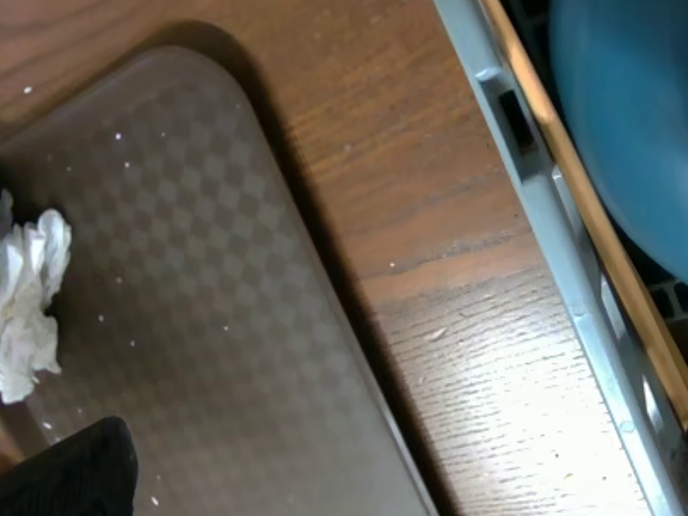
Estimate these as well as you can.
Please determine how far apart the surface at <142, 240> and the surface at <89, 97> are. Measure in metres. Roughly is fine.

roughly 0.08 m

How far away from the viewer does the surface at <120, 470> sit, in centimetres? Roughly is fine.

roughly 9 cm

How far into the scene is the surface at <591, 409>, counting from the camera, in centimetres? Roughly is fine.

roughly 26 cm

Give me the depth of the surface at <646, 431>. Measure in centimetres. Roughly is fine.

roughly 15 cm

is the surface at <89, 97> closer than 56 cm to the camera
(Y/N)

Y

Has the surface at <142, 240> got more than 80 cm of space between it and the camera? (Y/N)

N

